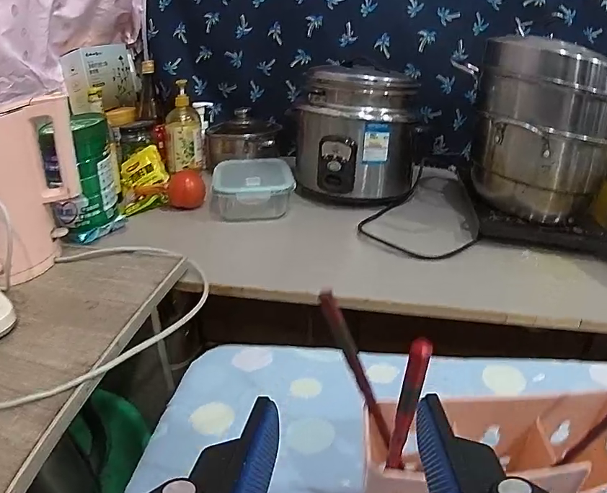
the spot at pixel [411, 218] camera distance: 82.3 cm
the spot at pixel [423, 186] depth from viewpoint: 100.8 cm
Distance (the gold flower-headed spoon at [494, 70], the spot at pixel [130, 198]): not visible
